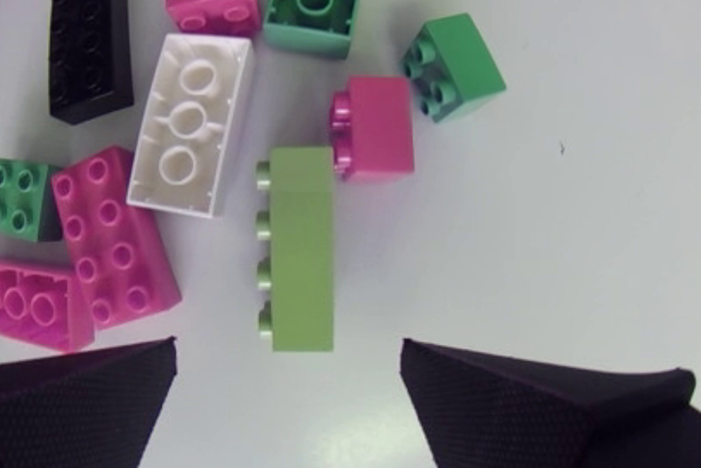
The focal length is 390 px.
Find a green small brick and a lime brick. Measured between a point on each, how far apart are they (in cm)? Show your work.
Green small brick: pixel (23, 216), depth ≈ 12.6 cm
Lime brick: pixel (296, 175), depth ≈ 11.5 cm
Difference across the image ≈ 10.6 cm
Depth difference = 12.6 − 11.5 = 1.1 cm
Total distance = √(difference across the image² + depth difference²) = √(10.6² + 1.1²) = 10.7 cm
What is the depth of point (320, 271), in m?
0.117
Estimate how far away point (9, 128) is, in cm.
14.6
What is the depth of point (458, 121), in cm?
14.2
